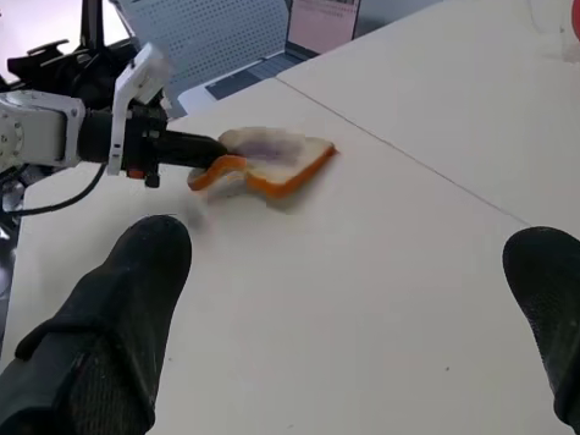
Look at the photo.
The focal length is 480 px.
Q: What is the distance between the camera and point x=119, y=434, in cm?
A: 7.1 centimetres
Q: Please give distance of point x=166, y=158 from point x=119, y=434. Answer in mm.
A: 395 millimetres
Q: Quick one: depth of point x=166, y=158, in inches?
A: 17.6 inches
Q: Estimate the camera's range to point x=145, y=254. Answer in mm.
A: 89 millimetres
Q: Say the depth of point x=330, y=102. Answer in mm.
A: 595 millimetres
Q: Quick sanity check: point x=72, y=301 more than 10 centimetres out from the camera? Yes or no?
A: No
